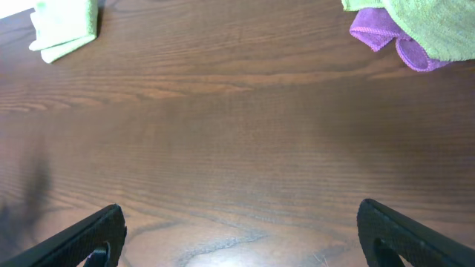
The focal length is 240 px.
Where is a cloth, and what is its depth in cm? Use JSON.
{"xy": [375, 29], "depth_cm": 27.3}
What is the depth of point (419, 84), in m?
0.252
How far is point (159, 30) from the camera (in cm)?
44.4
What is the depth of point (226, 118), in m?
0.326
